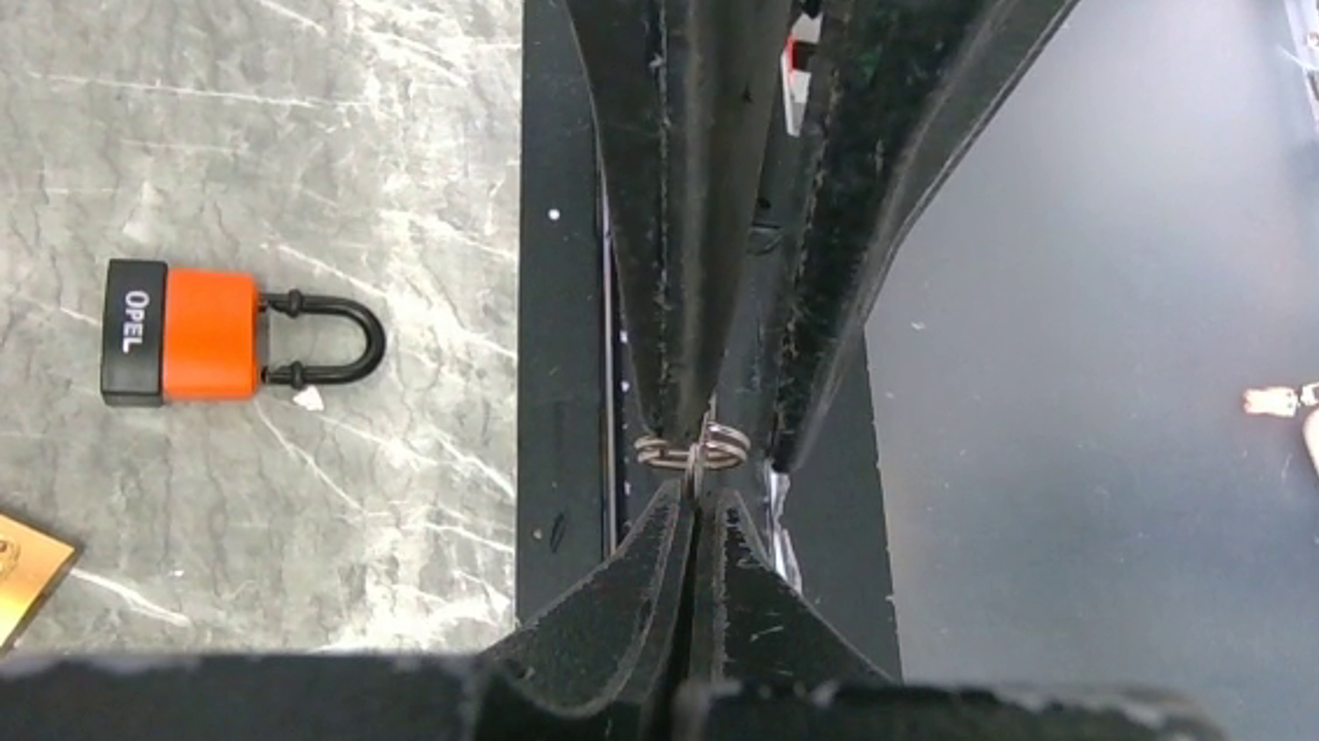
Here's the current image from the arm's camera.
will need to grip the orange-red padlock, how wide is it
(in centimetres) Tell me briefly.

Somewhere near 4.1 cm.

what depth is the orange-red padlock at
(in centimetres) Tell me briefly.

The depth is 28.8 cm.

